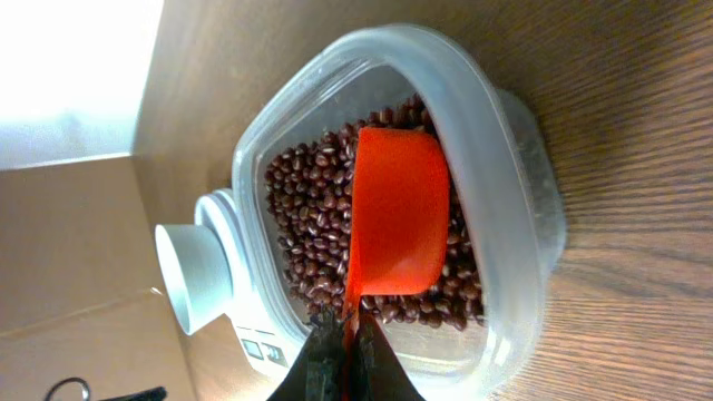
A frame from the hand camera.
Q: From the wrist camera, does the container at (390, 61) show up left or right of the gripper?
A: To reach the container at (390, 61), the hand has to go right.
Q: The container at (390, 61) relative to the end effector axis, up/down, as seen from the wrist camera in inches?
A: To line the gripper up with the container at (390, 61) in its own frame, it must move 2.5 inches up.
Q: Compute the distance along the gripper's forward axis from the finger tips to the container at (390, 61). (in inches)
A: In the gripper's forward direction, the gap from the tips to the container at (390, 61) measures 1.3 inches.
